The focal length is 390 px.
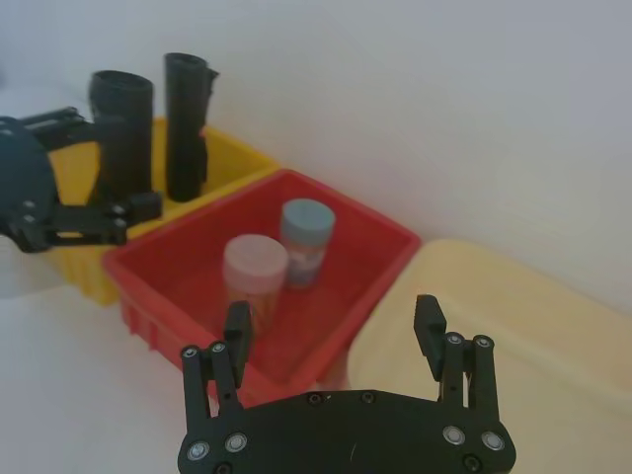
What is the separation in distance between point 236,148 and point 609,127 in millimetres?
369

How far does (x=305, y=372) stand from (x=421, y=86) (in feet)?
0.919

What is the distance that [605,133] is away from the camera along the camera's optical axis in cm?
30.3

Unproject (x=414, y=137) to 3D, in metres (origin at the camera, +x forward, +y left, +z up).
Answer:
(0.391, -0.097, 0.100)

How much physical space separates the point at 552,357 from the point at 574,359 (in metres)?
0.018

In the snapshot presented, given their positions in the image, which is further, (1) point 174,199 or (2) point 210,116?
(2) point 210,116

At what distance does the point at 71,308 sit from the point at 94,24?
453 millimetres

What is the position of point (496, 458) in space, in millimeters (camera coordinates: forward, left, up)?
(95, -44, -55)

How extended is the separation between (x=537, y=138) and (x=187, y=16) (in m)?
0.422

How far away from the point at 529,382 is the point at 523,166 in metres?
0.198

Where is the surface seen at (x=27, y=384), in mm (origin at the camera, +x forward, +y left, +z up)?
(273, 206, -105)

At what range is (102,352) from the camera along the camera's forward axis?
0.301m

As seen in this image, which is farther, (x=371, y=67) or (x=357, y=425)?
(x=371, y=67)

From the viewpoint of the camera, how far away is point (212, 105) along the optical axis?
517 mm

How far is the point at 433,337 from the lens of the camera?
0.154m

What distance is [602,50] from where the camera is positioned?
0.930ft

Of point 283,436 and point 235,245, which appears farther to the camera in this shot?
point 235,245

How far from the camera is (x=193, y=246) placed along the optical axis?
1.168ft

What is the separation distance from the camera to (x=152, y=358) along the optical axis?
0.998 feet

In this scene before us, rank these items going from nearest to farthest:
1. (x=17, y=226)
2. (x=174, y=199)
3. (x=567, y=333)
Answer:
(x=17, y=226) < (x=567, y=333) < (x=174, y=199)

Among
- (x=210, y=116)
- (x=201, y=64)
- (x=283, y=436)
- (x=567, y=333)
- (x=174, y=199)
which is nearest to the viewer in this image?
(x=283, y=436)

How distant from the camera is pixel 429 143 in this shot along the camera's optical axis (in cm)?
38.5

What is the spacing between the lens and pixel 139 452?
0.255 m
